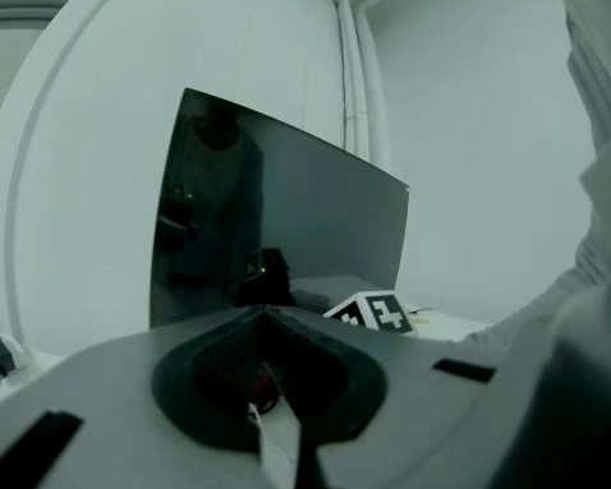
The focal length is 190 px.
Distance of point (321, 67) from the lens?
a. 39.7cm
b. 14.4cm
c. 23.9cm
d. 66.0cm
d.
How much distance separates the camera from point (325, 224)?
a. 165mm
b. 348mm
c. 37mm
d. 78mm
b.
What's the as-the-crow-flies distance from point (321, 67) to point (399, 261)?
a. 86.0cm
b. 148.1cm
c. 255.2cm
a.
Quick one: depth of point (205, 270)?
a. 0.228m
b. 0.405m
a.
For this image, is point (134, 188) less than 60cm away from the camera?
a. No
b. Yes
b.
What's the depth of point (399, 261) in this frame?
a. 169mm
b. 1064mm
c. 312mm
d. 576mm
d.
